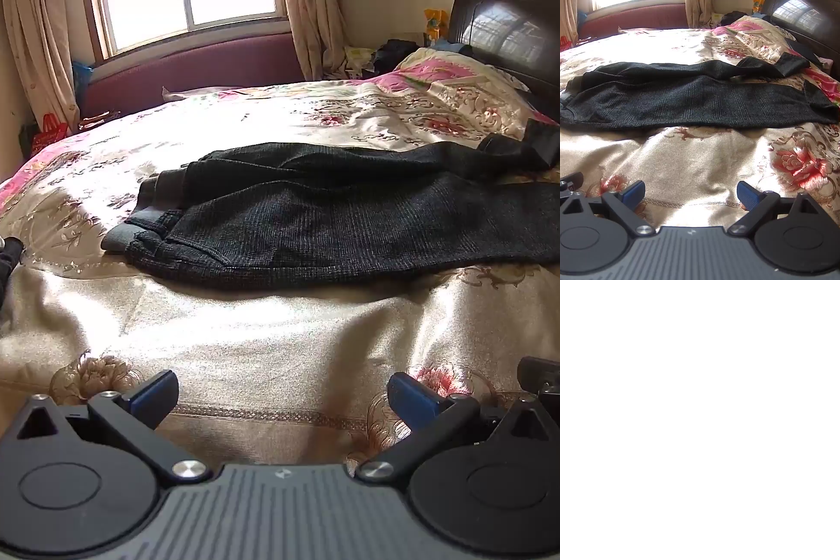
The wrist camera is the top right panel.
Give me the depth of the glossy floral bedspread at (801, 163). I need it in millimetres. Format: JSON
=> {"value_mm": 199}
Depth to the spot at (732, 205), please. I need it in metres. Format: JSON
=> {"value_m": 0.17}
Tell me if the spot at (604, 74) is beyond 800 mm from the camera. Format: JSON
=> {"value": false}
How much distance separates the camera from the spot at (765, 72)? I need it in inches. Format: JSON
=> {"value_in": 16}
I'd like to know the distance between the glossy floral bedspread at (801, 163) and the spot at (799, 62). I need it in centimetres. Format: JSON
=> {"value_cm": 51}
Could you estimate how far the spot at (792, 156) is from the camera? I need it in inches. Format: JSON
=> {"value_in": 8}
